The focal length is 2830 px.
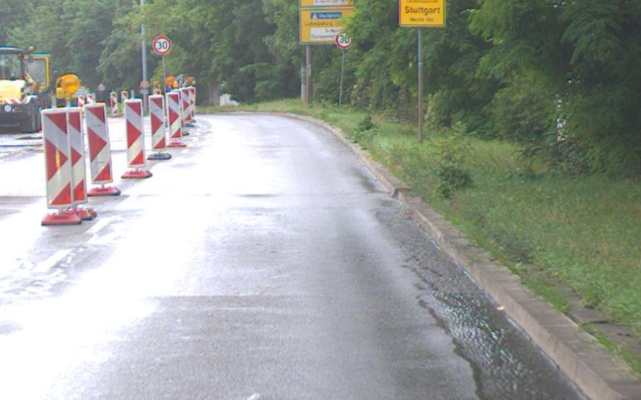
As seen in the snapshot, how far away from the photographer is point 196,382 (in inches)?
575

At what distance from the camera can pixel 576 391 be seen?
46.6 ft

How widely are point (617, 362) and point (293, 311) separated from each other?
190 inches

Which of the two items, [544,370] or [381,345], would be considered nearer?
[544,370]

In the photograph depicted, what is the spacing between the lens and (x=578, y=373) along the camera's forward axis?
586 inches

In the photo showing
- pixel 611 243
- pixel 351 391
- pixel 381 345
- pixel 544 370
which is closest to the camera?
pixel 351 391

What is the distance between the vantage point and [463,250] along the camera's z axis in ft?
84.1

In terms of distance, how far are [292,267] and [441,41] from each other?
4359 cm

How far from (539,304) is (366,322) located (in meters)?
1.12

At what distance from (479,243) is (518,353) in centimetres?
819

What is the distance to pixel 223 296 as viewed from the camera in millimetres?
20089

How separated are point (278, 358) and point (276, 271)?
7189 mm

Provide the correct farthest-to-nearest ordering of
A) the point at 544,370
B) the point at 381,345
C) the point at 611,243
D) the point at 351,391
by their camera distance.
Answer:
the point at 611,243 → the point at 381,345 → the point at 544,370 → the point at 351,391

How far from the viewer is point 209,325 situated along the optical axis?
1786 cm

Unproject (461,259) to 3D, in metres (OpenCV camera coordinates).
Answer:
(1.20, 0.51, 24.27)

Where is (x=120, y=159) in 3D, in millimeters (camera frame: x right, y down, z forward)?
(-2720, -541, 38485)

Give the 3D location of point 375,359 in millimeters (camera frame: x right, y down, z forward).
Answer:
(311, 894, 16065)

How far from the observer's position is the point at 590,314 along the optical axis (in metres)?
17.4

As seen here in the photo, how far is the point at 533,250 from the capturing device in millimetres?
23234

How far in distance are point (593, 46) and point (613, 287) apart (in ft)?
56.6

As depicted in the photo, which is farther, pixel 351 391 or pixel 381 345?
pixel 381 345

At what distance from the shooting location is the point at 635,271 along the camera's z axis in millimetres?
20457
